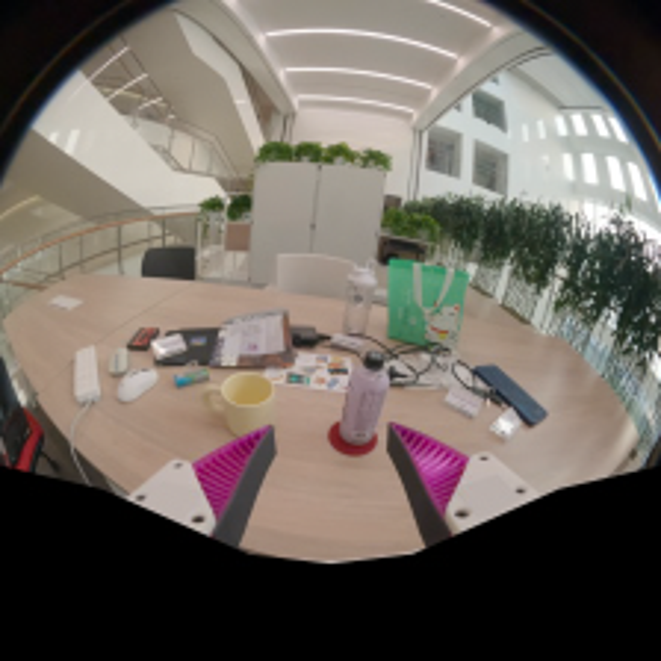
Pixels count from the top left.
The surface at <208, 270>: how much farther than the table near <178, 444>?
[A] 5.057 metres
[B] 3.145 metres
B

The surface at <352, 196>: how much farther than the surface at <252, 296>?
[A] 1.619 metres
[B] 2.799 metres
A

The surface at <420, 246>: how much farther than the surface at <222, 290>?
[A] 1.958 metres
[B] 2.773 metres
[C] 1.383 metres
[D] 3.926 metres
A

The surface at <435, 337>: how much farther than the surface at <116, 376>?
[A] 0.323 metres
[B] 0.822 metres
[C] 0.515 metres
A

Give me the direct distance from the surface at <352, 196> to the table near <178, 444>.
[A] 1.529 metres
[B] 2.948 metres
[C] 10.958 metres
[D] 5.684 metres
B

